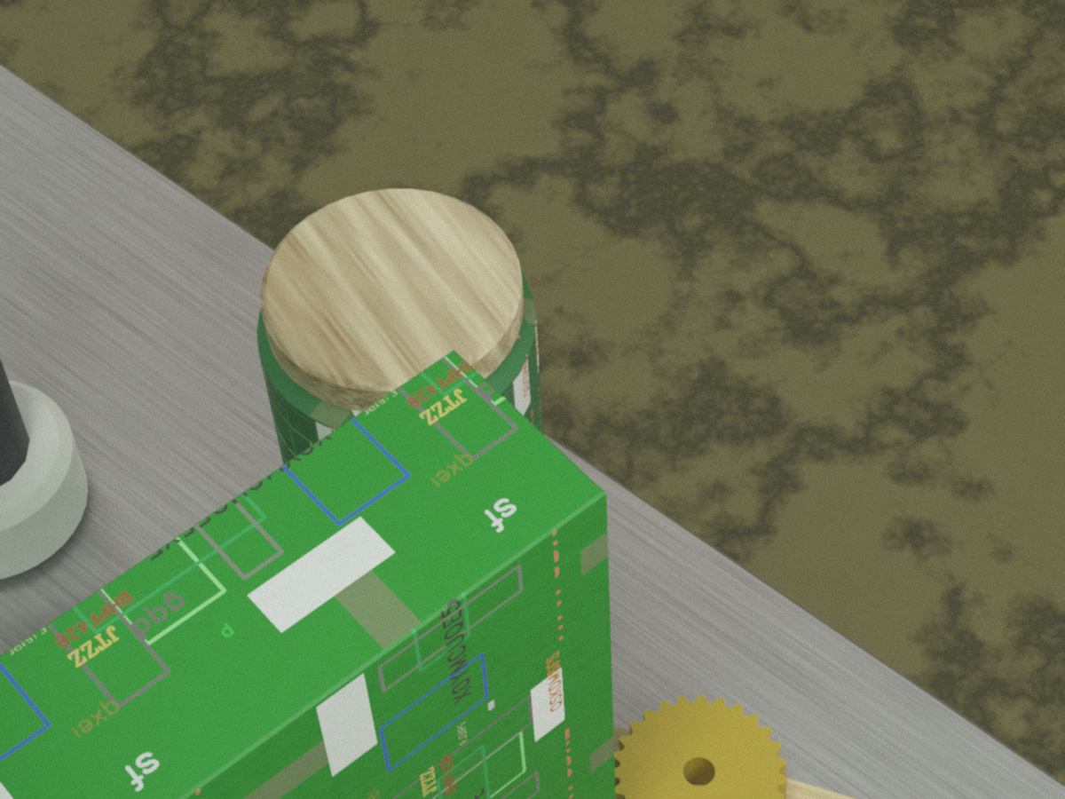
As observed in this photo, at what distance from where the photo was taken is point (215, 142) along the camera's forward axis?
194.8 cm

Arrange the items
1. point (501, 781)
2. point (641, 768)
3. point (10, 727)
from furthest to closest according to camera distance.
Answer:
point (641, 768) → point (501, 781) → point (10, 727)

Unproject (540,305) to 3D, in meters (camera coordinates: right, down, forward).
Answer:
(0.006, -0.073, 1.830)

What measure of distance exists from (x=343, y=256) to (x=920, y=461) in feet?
3.460

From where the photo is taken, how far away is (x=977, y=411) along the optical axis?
1752 mm

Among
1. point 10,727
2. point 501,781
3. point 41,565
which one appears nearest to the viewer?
point 10,727

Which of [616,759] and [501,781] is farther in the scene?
[616,759]

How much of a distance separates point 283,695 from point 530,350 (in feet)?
0.703

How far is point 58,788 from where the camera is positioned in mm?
533

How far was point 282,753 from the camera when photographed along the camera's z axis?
1.799 feet

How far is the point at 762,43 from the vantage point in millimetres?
1990

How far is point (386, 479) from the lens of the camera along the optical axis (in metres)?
0.581

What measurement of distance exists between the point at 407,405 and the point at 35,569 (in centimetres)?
28.2

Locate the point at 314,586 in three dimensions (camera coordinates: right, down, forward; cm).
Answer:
(-5.2, 4.5, 56.3)

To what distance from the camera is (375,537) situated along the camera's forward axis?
57.0 centimetres

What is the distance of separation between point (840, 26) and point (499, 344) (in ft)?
4.414

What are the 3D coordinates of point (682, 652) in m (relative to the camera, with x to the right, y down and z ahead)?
(0.051, 0.086, 0.799)

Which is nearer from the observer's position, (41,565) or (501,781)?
(501,781)

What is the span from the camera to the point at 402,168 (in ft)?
6.306

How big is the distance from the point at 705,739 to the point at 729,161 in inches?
47.17

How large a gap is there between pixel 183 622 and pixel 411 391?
0.278 feet

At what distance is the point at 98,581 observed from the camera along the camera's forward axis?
826mm
